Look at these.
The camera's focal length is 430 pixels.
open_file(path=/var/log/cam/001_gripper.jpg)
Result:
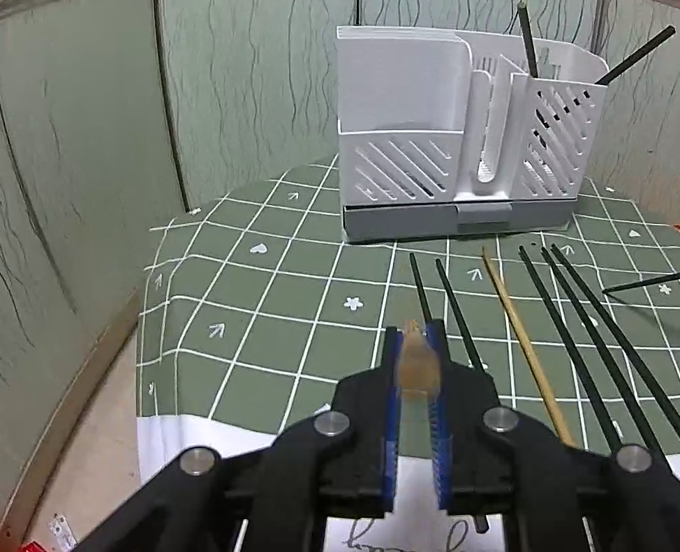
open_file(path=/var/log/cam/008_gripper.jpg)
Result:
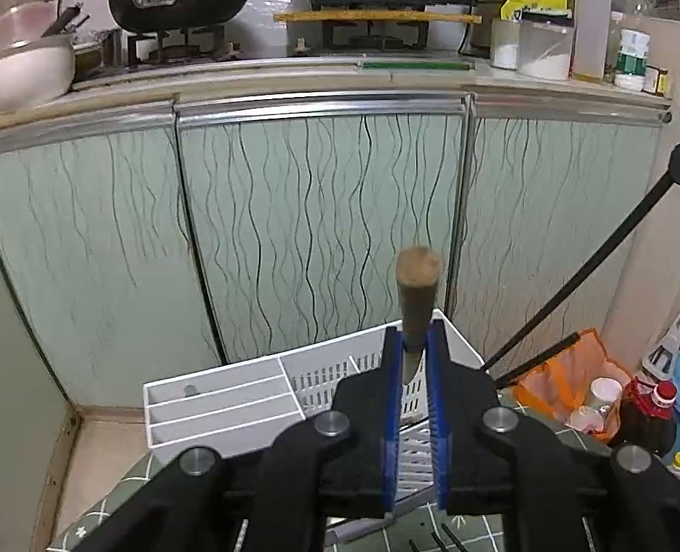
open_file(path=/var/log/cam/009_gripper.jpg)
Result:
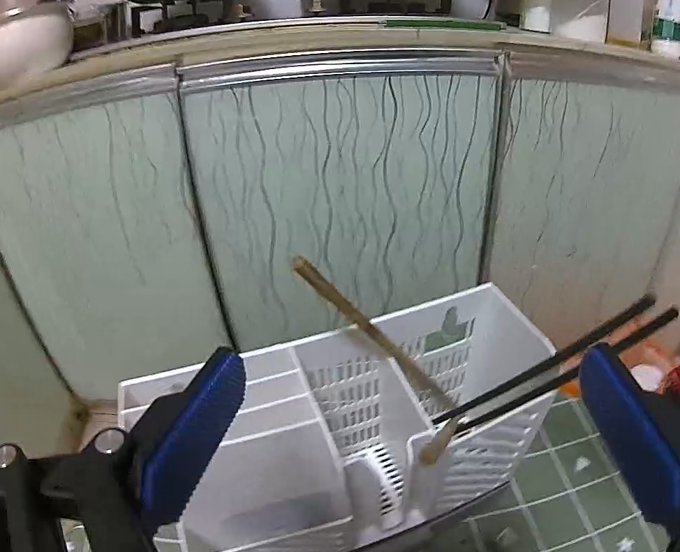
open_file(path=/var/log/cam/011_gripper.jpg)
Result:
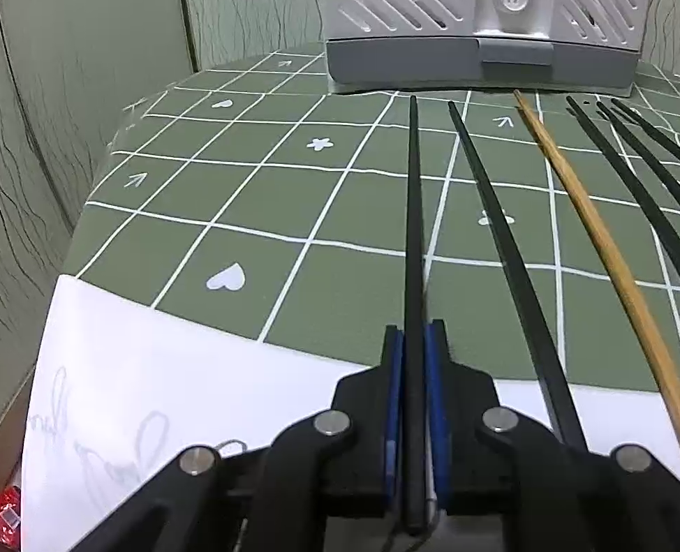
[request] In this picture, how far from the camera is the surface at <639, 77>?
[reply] Roughly 29.5 cm.
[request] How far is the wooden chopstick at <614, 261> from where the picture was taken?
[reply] Roughly 13.7 cm.
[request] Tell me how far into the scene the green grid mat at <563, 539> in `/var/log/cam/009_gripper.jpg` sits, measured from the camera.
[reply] Roughly 27.5 cm.
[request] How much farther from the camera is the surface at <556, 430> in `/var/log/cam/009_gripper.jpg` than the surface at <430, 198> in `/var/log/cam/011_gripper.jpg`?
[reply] 18.7 cm.
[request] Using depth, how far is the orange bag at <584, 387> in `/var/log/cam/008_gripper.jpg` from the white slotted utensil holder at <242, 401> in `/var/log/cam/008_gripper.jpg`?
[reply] Roughly 76.0 cm.
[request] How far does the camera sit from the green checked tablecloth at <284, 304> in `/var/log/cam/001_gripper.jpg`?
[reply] Roughly 34.2 cm.
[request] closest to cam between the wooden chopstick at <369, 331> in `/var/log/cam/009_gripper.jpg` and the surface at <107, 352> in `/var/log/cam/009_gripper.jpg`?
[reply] The wooden chopstick at <369, 331> in `/var/log/cam/009_gripper.jpg`.
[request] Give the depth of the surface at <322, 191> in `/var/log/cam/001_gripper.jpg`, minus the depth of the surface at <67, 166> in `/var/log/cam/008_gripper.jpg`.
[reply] -11.8 cm.
